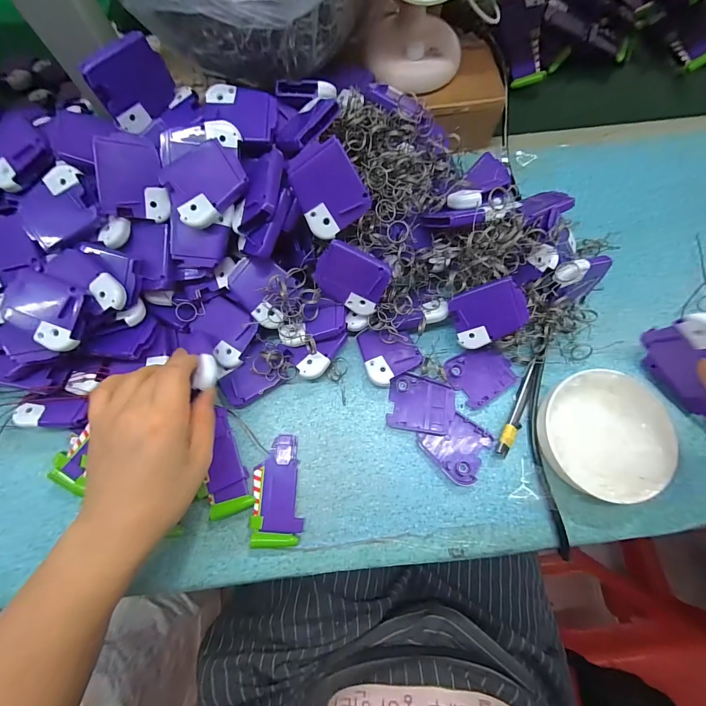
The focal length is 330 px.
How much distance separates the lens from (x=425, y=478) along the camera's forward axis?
0.297m

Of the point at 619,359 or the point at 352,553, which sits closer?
the point at 352,553

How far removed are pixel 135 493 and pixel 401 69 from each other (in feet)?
1.418

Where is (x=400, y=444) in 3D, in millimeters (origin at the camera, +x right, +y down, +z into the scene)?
(44, 84, 306)

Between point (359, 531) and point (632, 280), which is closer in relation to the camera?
point (359, 531)

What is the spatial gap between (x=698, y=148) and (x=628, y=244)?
0.582 ft

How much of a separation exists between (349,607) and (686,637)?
612 mm

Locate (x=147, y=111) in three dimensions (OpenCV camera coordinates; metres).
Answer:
(-0.174, -0.204, 0.282)

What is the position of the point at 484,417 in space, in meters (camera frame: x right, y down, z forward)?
(0.123, 0.060, 0.309)

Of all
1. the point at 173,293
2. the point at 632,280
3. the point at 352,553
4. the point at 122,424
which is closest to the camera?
the point at 122,424

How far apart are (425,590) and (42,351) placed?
0.447 metres

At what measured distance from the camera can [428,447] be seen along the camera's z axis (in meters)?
0.302

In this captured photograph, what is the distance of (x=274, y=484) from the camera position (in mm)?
291

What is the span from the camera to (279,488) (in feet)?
0.952

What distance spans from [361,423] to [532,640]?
1.099ft

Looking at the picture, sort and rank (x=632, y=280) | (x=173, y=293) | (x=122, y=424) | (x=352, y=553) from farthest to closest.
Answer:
(x=632, y=280) > (x=173, y=293) > (x=352, y=553) > (x=122, y=424)

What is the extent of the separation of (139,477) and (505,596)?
0.419 meters

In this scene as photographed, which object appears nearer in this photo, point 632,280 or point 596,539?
point 596,539

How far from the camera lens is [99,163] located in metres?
0.260

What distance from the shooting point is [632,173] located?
0.385 metres

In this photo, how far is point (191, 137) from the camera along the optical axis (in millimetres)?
267

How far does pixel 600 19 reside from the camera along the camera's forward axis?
0.434 metres

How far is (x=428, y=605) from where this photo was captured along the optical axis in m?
0.349
